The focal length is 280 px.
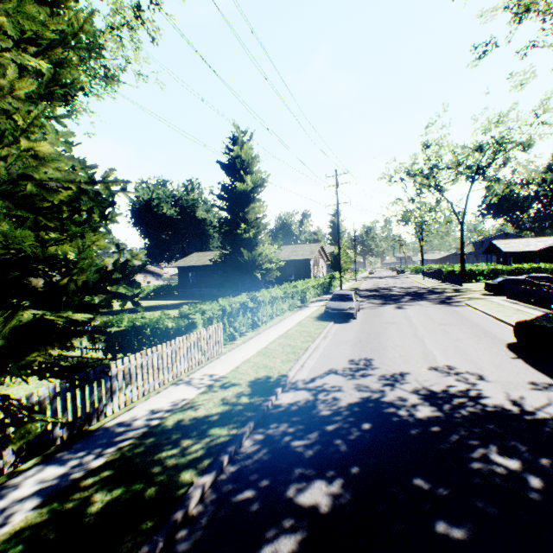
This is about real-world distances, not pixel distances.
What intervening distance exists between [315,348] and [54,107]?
10.8 metres

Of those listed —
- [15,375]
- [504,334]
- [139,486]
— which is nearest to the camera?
[15,375]

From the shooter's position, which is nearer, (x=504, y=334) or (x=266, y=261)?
(x=504, y=334)

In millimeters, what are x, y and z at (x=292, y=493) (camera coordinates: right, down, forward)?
(242, 3291, 4188)

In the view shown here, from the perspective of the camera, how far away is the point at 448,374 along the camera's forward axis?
828 centimetres

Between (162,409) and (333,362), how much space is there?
5.71 meters

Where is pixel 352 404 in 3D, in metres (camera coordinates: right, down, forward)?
(1.87, 3.14, 6.77)

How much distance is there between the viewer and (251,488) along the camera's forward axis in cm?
433

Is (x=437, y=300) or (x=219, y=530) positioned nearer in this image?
(x=219, y=530)

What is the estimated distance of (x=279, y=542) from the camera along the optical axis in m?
3.46

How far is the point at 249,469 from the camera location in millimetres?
4750

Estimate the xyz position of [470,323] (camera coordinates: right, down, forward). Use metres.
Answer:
(10.39, 2.52, 14.81)

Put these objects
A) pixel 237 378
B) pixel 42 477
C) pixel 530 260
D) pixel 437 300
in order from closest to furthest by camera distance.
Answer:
pixel 42 477 < pixel 237 378 < pixel 437 300 < pixel 530 260

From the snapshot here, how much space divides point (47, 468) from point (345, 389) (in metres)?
6.56

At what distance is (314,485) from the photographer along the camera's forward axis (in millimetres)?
4328

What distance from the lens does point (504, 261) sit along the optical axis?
196ft

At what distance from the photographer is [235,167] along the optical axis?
104 feet

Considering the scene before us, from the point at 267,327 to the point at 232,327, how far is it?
9.66ft

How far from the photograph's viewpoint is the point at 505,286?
74.1 feet

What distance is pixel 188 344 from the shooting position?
31.3ft

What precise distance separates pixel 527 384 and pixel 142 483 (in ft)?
30.8

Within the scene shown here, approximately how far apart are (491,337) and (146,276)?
44.3m

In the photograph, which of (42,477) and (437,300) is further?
(437,300)
